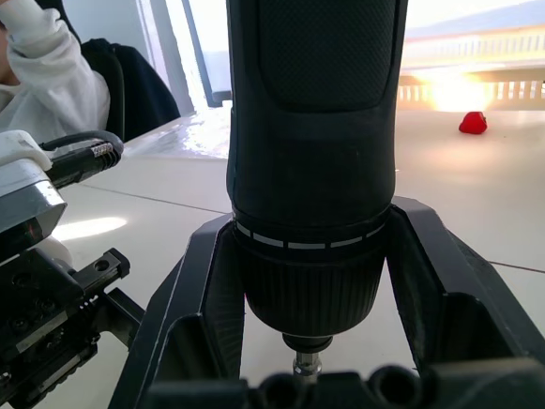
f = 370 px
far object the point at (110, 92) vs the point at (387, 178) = The point at (110, 92)
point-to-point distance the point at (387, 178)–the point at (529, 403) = 4 centimeters
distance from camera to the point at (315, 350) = 10 centimeters
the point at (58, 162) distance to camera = 13 centimeters
